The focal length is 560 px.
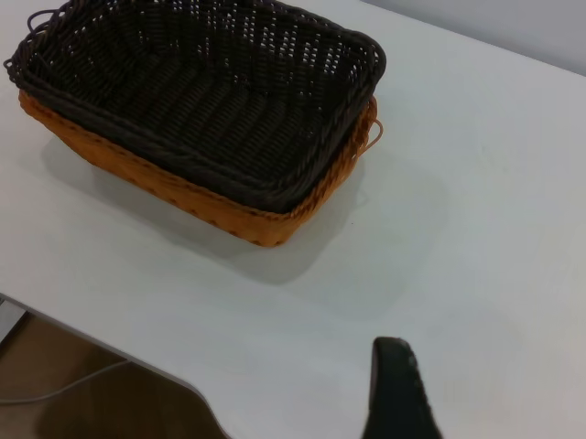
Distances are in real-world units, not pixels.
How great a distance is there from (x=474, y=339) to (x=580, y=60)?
457mm

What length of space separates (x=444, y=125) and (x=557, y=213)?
160 millimetres

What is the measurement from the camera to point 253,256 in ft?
1.806

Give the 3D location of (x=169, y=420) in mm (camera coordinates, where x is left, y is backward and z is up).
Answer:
(259, -1229, -430)

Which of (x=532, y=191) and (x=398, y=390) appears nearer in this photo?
(x=398, y=390)

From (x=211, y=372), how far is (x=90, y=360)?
3.028 feet

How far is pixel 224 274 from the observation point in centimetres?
53.7

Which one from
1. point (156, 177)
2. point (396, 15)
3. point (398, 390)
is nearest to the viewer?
point (398, 390)

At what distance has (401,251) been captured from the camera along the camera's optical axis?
56.2cm

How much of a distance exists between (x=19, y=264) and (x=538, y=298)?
1.629 feet

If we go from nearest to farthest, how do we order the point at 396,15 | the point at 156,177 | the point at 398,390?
the point at 398,390, the point at 156,177, the point at 396,15

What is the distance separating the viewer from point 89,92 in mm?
591

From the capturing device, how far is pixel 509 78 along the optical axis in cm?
71.4

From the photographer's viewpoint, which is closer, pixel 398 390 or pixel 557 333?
pixel 398 390

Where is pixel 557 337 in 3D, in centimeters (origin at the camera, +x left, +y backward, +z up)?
(-24.8, -51.8, -10.5)

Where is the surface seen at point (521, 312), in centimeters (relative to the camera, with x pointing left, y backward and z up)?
(-22.0, -53.0, -8.3)

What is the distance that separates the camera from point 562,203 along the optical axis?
23.85 inches

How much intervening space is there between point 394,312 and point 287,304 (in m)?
0.101

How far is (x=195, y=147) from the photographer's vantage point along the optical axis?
0.585m

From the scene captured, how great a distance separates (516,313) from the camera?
1.740 feet

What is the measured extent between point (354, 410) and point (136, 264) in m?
0.243

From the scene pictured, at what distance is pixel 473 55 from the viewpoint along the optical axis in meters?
0.735
